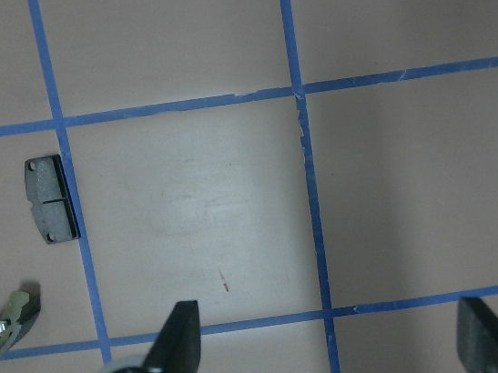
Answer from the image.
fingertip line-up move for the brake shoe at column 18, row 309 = 28.9 centimetres to the left; 12.5 centimetres down
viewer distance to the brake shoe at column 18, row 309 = 42.0 centimetres
